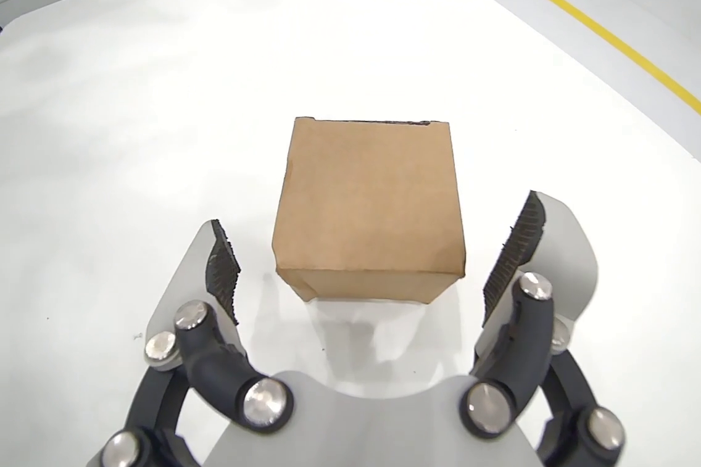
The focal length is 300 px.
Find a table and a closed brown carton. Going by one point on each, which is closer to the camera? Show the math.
Table: at (123, 104), depth ≈ 27.4 cm
Closed brown carton: at (370, 197), depth ≈ 13.3 cm
Depths: 13.3 < 27.4
Closer to the camera: closed brown carton
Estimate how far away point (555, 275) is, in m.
0.084
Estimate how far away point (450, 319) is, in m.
0.189
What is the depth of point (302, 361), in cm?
17.4
